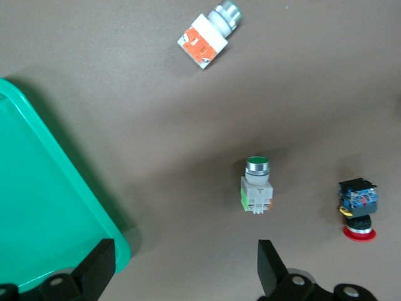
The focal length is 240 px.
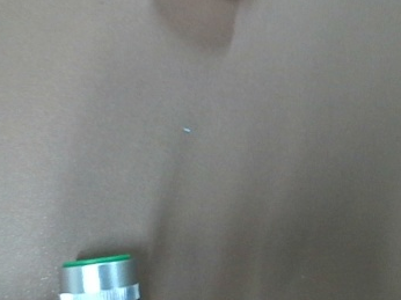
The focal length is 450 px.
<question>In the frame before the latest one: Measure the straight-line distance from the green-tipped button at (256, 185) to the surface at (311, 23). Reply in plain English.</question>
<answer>The 3D distance between the green-tipped button at (256, 185) and the surface at (311, 23) comes to 7.3 in.</answer>
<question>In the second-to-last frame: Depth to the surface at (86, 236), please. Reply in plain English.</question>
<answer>The distance between the lens and the surface at (86, 236) is 12.5 in.</answer>
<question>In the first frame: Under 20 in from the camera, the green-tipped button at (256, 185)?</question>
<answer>yep</answer>
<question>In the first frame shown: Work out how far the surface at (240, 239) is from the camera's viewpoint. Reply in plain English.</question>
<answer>Along the camera's viewing axis, the surface at (240, 239) is 13.4 in out.</answer>
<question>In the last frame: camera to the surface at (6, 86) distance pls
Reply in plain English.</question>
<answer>From where the picture was taken, the surface at (6, 86) is about 6.9 in away.</answer>
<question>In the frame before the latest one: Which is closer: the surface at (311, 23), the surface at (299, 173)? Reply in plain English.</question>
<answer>For the surface at (311, 23) versus the surface at (299, 173), closer to the camera is the surface at (311, 23).</answer>
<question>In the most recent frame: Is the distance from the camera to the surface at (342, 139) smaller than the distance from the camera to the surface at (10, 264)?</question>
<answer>nope</answer>
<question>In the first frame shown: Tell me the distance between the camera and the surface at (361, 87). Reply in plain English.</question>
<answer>The distance from the camera to the surface at (361, 87) is 11.2 in.</answer>
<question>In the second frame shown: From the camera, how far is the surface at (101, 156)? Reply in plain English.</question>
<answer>The depth of the surface at (101, 156) is 6.9 in.</answer>
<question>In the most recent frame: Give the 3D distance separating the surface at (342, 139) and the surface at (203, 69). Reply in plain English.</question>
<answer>The 3D distance between the surface at (342, 139) and the surface at (203, 69) comes to 2.5 in.</answer>
